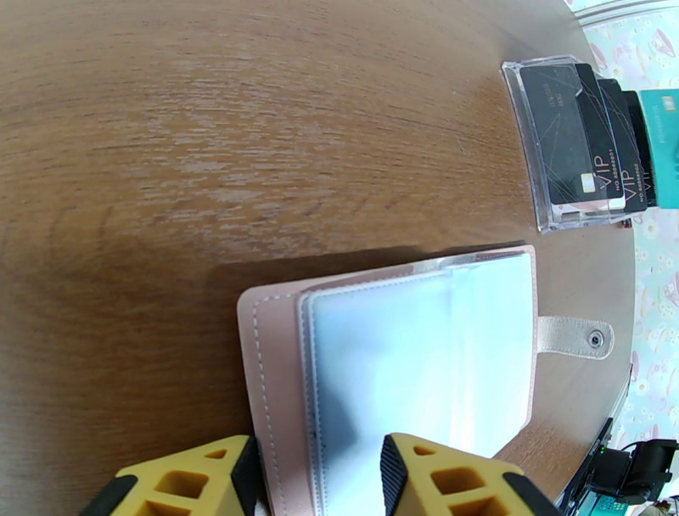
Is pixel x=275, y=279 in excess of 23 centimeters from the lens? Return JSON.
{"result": false}
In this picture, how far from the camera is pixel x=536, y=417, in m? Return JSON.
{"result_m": 0.179}
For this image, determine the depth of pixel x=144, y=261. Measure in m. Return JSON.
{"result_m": 0.075}
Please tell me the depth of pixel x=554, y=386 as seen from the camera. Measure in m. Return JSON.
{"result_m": 0.191}
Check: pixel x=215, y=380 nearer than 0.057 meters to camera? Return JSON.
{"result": false}
